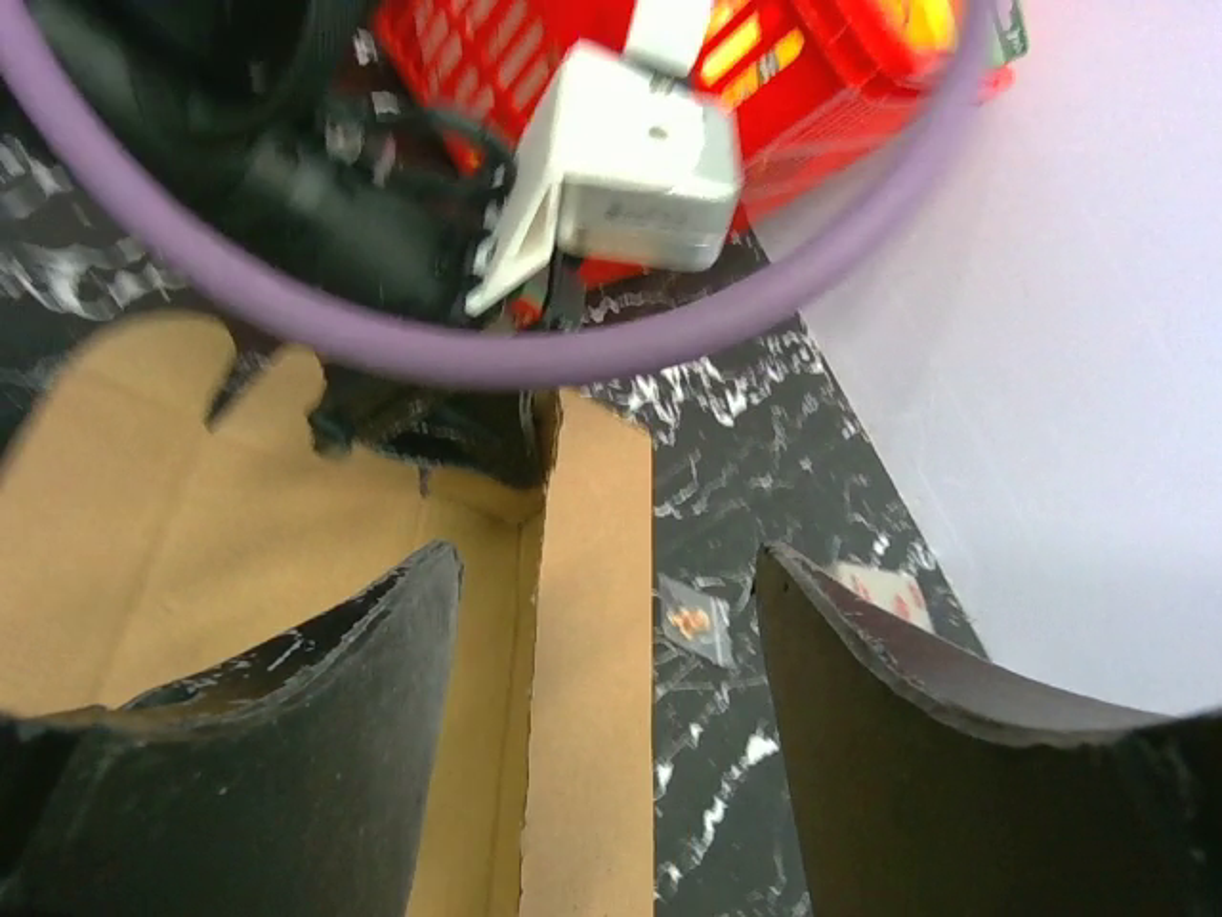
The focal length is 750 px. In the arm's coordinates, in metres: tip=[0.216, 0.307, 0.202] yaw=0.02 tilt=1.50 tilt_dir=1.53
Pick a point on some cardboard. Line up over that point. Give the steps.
Cardboard: pixel (167, 543)
Going straight down, the gripper lands at: (301, 753)
Error right in the image ~ -0.065 m
Error up in the image ~ 0.062 m
Image right, in the arm's axes = (cos(yaw), sin(yaw)) = (cos(0.02), sin(0.02)) = (1.000, 0.020)
Image up, in the arm's axes = (-sin(yaw), cos(yaw)) = (-0.020, 1.000)
Move = error right * image right + error up * image up = -0.065 * (1.000, 0.020) + 0.062 * (-0.020, 1.000) = (-0.066, 0.061) m
New position = tip + move = (0.216, 0.307) + (-0.066, 0.061) = (0.150, 0.368) m
Length of the move = sqrt((-0.066)**2 + 0.061**2) = 0.090 m
Lined up before the move (within 0.02 m)? 0.090 >= 0.02, so no
